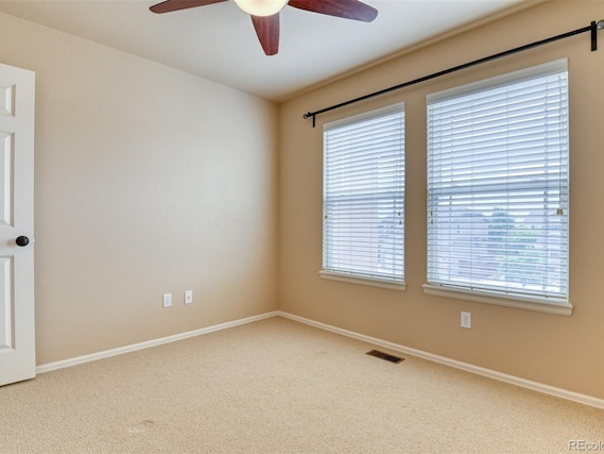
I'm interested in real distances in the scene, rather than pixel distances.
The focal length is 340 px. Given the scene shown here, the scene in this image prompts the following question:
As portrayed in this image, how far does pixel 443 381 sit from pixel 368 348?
75 cm

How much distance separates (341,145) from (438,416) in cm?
247

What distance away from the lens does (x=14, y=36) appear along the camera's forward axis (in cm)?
239

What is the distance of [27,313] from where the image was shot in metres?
2.34

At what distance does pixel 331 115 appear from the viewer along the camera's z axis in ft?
11.7

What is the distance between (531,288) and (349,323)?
1.61 m

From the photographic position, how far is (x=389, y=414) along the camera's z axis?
200 centimetres

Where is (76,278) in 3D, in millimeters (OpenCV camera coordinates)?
(-1773, 401, 2676)

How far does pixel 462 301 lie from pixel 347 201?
139 centimetres

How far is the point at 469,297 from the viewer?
256cm

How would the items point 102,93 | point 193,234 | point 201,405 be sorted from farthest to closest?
1. point 193,234
2. point 102,93
3. point 201,405

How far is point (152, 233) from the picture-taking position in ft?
10.2

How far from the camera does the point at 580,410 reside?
204 centimetres

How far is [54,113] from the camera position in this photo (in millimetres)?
2565

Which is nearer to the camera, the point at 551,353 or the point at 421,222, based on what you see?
the point at 551,353

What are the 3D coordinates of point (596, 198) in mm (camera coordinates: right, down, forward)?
(1761, -172, 2082)

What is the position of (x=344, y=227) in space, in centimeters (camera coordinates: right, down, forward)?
(43, 0, 348)

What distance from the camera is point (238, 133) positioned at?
374 centimetres

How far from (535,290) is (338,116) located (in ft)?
7.51

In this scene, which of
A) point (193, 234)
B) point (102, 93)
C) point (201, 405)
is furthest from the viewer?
point (193, 234)

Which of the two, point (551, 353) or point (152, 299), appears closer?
point (551, 353)

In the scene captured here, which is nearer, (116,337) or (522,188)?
(522,188)

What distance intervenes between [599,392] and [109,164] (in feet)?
12.4
